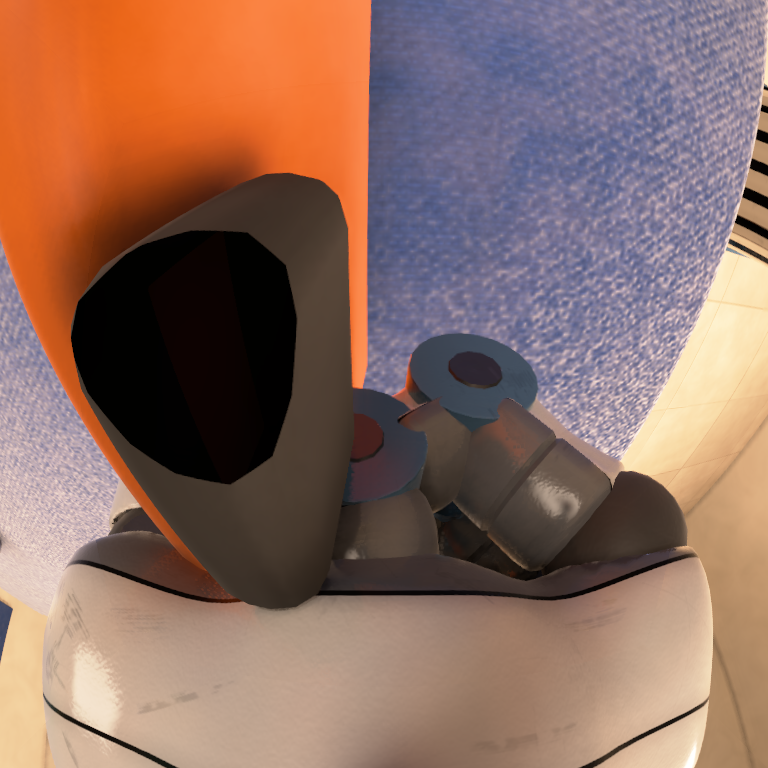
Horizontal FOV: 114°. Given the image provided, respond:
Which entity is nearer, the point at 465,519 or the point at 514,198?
the point at 465,519

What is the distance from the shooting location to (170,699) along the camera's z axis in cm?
2.4

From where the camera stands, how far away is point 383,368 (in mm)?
246

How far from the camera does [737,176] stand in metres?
0.162

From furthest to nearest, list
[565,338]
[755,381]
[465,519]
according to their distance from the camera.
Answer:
1. [755,381]
2. [565,338]
3. [465,519]

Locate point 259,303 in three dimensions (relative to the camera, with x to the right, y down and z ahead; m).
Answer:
(-0.014, -0.009, 0.040)

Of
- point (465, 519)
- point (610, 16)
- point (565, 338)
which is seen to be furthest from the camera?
point (565, 338)

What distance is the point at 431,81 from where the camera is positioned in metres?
0.139

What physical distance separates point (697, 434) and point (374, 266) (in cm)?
243.2

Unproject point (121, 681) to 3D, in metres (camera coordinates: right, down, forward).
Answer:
(-0.028, 0.032, 0.025)

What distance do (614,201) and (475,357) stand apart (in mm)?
194

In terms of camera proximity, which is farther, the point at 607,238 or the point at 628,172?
the point at 607,238

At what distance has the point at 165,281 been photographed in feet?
0.080

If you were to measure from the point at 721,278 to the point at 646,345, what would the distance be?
142.9 cm

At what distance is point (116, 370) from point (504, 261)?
21.4 cm

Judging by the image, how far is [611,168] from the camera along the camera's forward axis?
0.168 metres

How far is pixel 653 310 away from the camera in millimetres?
234

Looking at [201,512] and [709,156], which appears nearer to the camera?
[201,512]

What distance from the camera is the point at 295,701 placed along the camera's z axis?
2.3cm

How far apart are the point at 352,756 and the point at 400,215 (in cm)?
19.9

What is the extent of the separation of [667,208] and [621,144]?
0.059m

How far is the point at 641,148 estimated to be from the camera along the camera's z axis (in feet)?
0.519

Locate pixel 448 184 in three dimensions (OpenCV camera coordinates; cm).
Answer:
(3.2, -10.0, 17.4)
